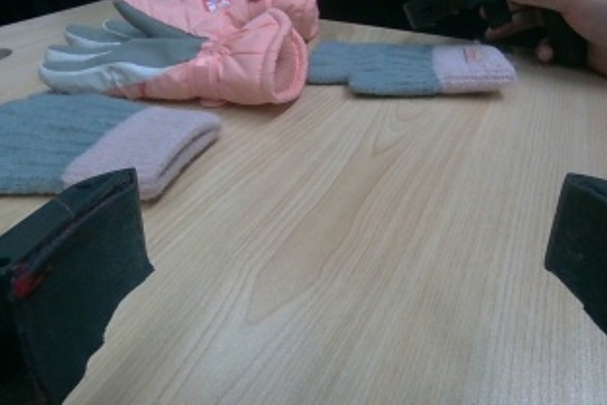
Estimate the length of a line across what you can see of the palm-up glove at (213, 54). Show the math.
Real size ≈ 20.7 cm
Edge pixels: (50, 46), (308, 59)
Apparent size = √((308 - 50)² + (59 - 46)²) = 258 px
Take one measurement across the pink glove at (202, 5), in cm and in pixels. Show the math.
Real size ≈ 15.9 cm
Edge pixels: (130, 4), (316, 7)
Apparent size = √((316 - 130)² + (7 - 4)²) = 186 px
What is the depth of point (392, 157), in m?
0.24
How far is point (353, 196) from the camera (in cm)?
21.5
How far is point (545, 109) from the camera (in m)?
0.29
